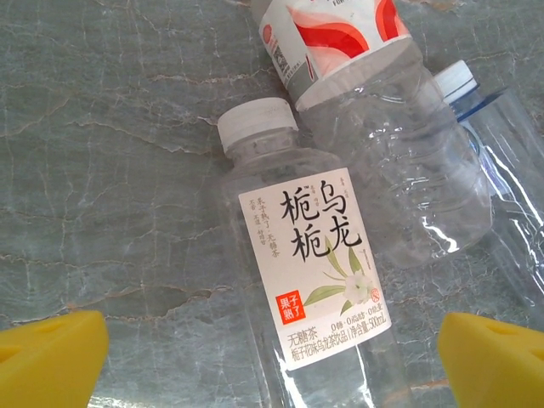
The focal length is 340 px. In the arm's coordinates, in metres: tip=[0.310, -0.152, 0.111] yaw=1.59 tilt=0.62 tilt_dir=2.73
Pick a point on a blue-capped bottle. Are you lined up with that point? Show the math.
Blue-capped bottle: pixel (502, 144)
Going straight down, the gripper lands at: (223, 285)
Gap right in the image ≈ 0.208 m
Gap up in the image ≈ 0.093 m
Image right, in the arm's axes = (cos(yaw), sin(yaw)) = (cos(1.59), sin(1.59)) = (-0.019, 1.000)
Image up, in the arm's axes = (-sin(yaw), cos(yaw)) = (-1.000, -0.019)
Move = gap right × image right + gap up × image up = 0.208 × (-0.019, 1.000) + 0.093 × (-1.000, -0.019) = (-0.097, 0.206) m
New position = tip + move = (0.310, -0.152) + (-0.097, 0.206) = (0.213, 0.054) m
Distance to move = √((-0.097)² + 0.206²) = 0.228 m
Lined up (within 0.02 m)? 0.228 ≥ 0.02, so no
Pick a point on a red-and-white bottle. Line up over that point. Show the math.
Red-and-white bottle: pixel (357, 86)
Going straight down, the gripper lands at: (223, 285)
Gap right in the image ≈ 0.059 m
Gap up in the image ≈ 0.099 m
Image right, in the arm's axes = (cos(yaw), sin(yaw)) = (cos(1.59), sin(1.59)) = (-0.019, 1.000)
Image up, in the arm's axes = (-sin(yaw), cos(yaw)) = (-1.000, -0.019)
Move = gap right × image right + gap up × image up = 0.059 × (-0.019, 1.000) + 0.099 × (-1.000, -0.019) = (-0.100, 0.057) m
New position = tip + move = (0.310, -0.152) + (-0.100, 0.057) = (0.210, -0.095) m
Distance to move = √((-0.100)² + 0.057²) = 0.115 m
Already lined up (within 0.02 m)? 0.115 ≥ 0.02, so no
